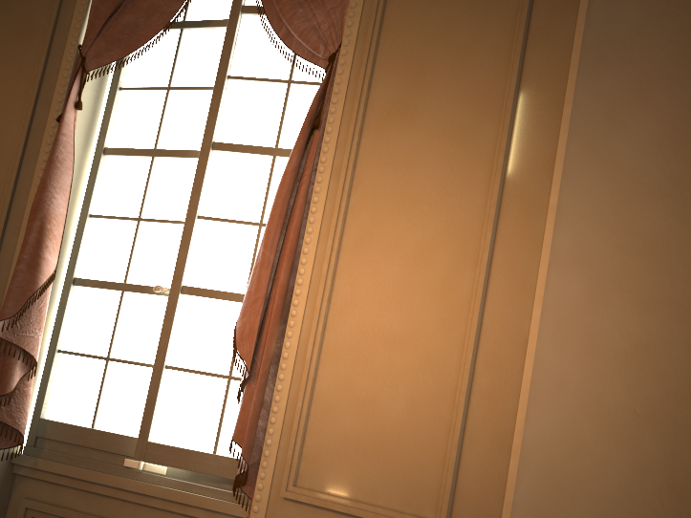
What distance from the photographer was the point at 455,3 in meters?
2.97

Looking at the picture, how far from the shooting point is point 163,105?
3.90 meters

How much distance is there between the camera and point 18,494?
367cm

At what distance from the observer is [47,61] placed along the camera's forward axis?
385cm

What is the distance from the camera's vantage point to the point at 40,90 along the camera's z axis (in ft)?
12.5

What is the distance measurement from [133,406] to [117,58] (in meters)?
1.52

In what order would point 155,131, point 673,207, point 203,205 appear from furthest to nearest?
point 155,131, point 203,205, point 673,207

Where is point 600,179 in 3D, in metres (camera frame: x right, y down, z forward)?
(0.74, -0.23, 2.47)

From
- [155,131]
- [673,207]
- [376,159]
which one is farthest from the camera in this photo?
[155,131]

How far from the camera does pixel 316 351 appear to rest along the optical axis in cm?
292

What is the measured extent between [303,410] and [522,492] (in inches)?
35.3

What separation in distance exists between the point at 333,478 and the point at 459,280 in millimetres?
772

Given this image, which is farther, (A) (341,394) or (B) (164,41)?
(B) (164,41)

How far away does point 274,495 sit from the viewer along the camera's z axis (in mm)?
2877

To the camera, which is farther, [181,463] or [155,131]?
[155,131]

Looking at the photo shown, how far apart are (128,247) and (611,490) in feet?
7.72

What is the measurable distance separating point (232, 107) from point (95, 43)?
73cm

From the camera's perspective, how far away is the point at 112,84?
13.3ft

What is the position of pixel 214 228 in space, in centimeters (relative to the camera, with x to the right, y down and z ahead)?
(-54, -12, 351)

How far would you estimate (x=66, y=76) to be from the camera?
12.5 feet

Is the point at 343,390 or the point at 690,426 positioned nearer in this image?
the point at 690,426

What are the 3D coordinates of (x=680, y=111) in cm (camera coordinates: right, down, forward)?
(99, -44, 253)

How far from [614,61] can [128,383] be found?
7.54 ft
